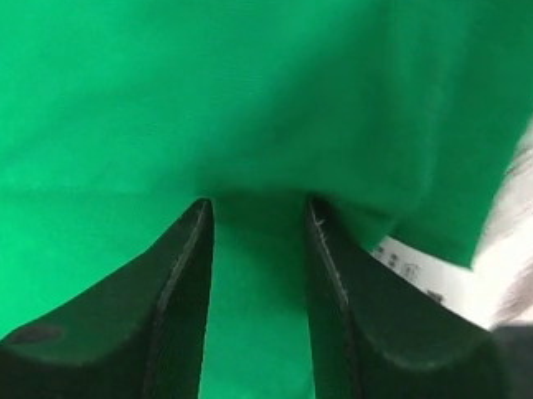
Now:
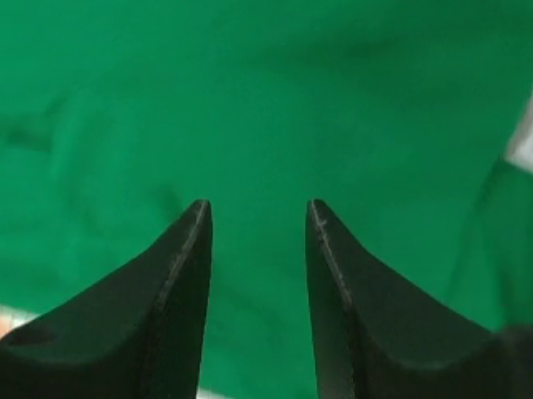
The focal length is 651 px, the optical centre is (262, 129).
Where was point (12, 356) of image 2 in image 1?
on the gripper
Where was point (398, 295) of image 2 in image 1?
on the gripper
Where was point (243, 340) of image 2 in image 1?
out of view
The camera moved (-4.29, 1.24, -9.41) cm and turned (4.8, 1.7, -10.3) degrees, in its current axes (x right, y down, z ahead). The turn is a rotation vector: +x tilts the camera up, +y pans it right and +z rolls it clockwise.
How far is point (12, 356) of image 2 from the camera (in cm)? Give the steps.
In image 1: it moves with the camera, so can't triangulate
Estimated depth ≈ 4.1 cm
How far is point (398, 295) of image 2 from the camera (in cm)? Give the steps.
In image 1: it moves with the camera, so can't triangulate
Estimated depth ≈ 8.9 cm
